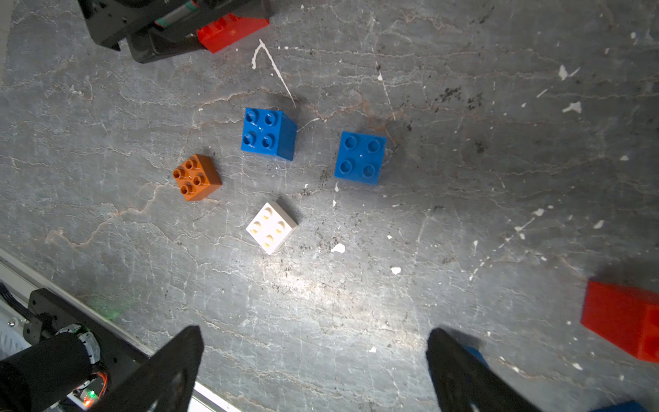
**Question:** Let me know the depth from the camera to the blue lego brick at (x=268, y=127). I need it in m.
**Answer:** 0.18 m.

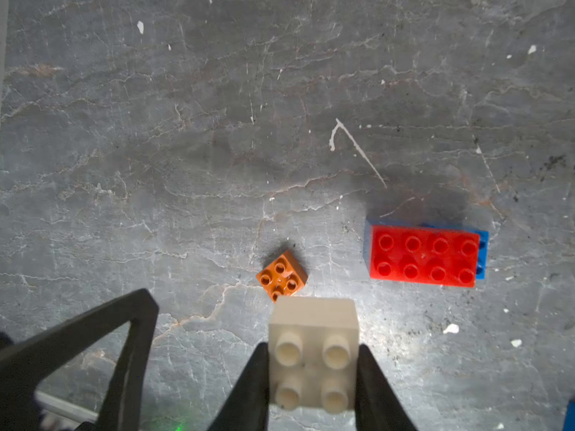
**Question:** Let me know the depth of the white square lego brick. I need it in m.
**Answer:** 0.08 m.

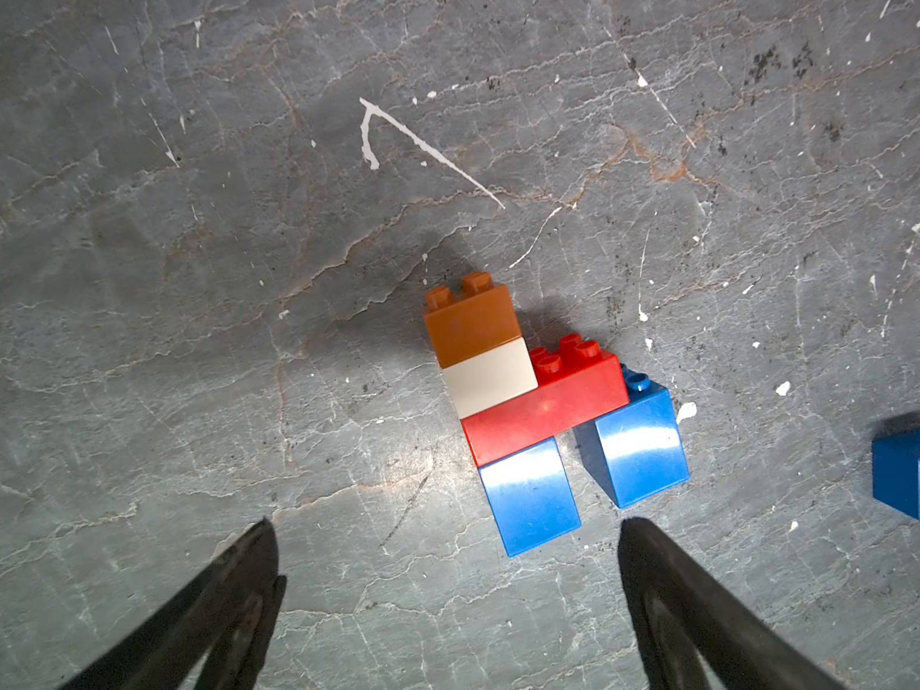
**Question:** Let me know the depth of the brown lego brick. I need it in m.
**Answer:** 0.14 m.

